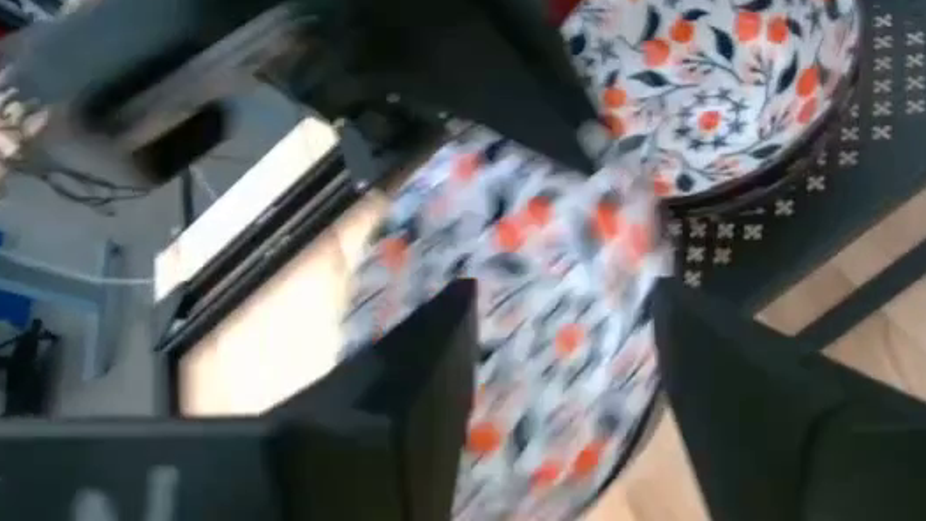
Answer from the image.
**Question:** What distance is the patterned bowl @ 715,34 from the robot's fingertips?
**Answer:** About 18.8 cm

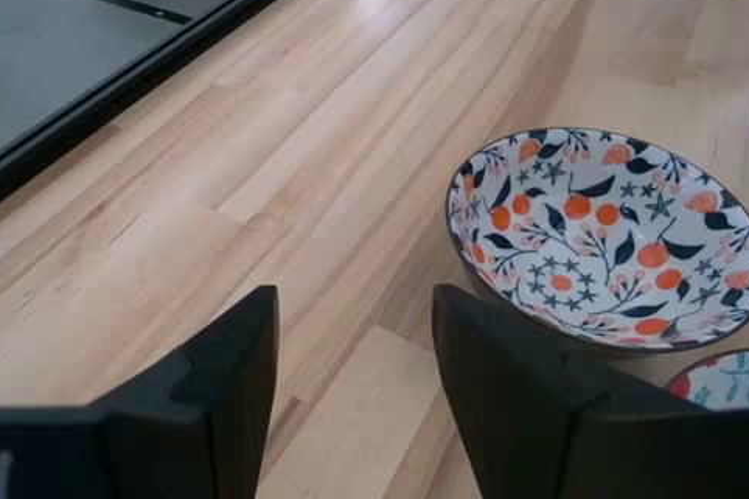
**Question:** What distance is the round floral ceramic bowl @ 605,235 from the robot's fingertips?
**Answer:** About 19.6 cm

